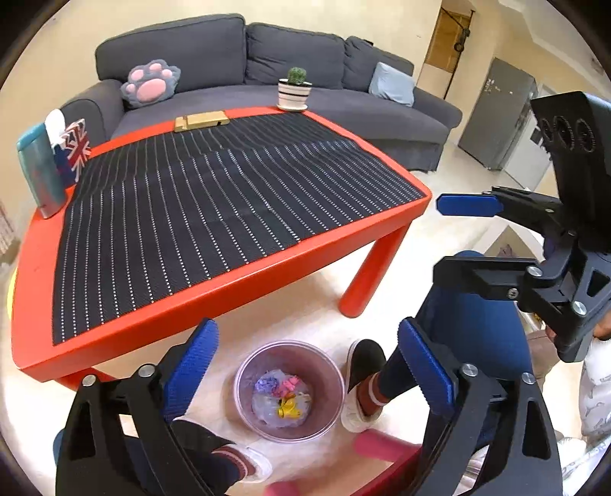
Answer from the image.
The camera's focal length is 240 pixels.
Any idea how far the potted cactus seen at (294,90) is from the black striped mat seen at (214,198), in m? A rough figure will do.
roughly 0.45 m
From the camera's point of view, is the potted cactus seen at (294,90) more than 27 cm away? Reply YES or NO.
YES
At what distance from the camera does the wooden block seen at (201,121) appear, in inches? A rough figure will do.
roughly 16 in
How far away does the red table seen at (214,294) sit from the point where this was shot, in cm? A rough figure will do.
roughly 20 cm
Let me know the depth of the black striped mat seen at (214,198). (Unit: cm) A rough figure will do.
roughly 28 cm
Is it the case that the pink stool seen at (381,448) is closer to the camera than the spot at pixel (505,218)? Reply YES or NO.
NO
